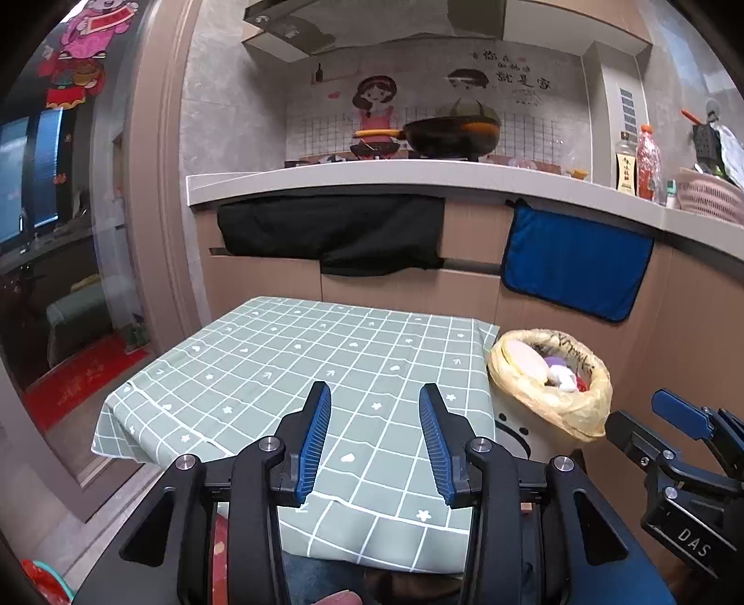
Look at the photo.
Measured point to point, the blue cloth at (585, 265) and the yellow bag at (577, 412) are 34.1 cm apart.
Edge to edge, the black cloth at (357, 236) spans 19.2 cm.
